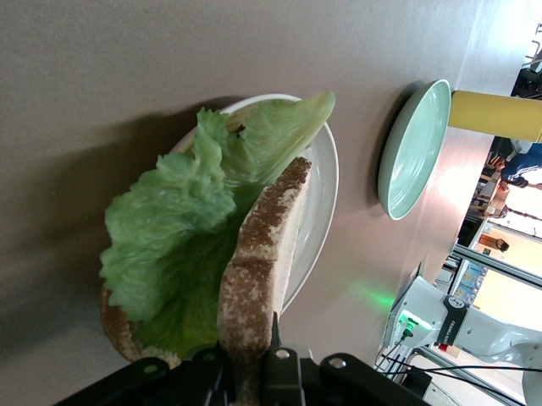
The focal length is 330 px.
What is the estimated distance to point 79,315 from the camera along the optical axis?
17.4 centimetres

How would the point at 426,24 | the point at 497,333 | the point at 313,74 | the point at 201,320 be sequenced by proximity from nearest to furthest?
the point at 201,320 → the point at 313,74 → the point at 426,24 → the point at 497,333

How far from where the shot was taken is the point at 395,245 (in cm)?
64.3

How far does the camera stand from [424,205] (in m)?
0.719

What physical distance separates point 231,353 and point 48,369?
12.3 centimetres

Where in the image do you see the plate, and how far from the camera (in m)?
(320,190), 0.292 m

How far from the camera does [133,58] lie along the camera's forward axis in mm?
151

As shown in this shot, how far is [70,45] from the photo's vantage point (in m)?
0.131

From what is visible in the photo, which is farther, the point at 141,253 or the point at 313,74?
the point at 313,74

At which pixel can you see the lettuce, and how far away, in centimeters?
(182, 228), 14.3 centimeters

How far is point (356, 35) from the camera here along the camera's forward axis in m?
0.285

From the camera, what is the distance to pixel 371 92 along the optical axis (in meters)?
0.340

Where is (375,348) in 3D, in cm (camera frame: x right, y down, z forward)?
(27.7, 38.7, 88.7)

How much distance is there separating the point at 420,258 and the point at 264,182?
866 millimetres

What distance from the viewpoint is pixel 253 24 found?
0.196 m

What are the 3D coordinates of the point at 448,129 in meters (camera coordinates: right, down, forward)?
(0.344, -0.151, 0.641)

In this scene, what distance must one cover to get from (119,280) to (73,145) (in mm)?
65

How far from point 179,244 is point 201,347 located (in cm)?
4.5

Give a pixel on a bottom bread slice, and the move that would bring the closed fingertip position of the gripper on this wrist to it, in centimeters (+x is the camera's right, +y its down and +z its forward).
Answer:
(118, 329), offset (-5.8, -0.8, -2.0)

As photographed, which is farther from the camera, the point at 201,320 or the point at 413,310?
the point at 413,310
